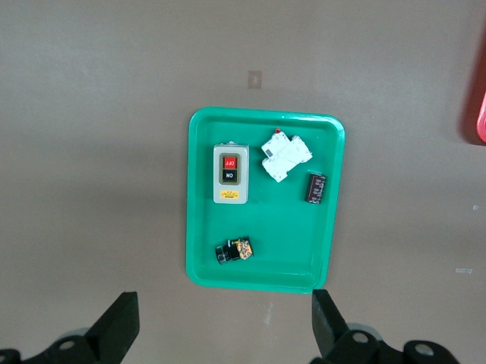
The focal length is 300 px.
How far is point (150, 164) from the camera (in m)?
0.531
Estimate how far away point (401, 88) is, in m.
0.489
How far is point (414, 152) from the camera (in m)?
0.511
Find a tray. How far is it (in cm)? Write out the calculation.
Location: (289, 229)
Endpoints: (255, 289), (268, 110)
Size in pixels = √((268 − 255)² + (289 − 110)²) = 179 px
Actual size ≈ 32.4 cm
Depth = focal length × actual size ÷ size in pixels = 300 × 32.4 ÷ 179 = 54.3 cm
